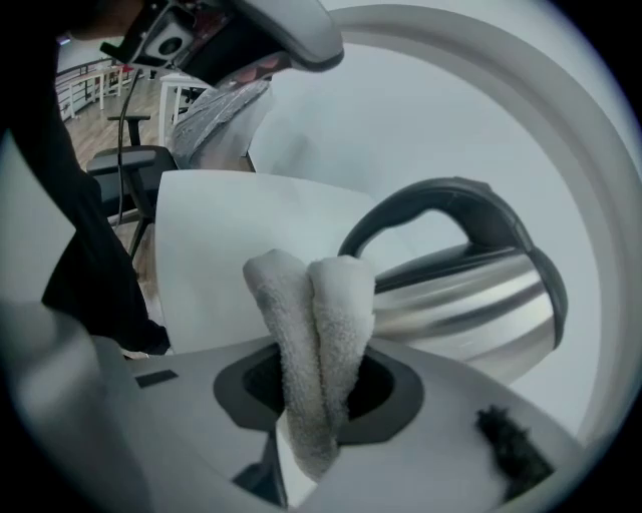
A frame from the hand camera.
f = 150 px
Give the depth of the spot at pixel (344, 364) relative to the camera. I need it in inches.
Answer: 2.4
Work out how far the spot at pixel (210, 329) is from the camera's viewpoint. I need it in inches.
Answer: 4.8
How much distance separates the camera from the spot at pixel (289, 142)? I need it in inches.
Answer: 34.5
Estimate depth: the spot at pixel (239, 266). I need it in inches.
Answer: 6.7
